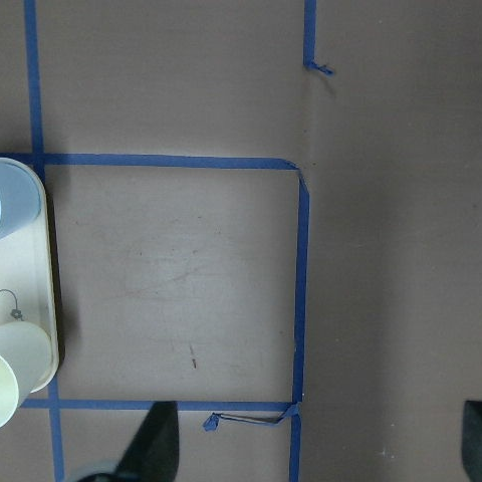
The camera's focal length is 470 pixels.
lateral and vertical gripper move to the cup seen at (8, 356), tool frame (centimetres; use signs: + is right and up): (-23.7, -5.7)
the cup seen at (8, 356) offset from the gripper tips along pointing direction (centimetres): 20.2
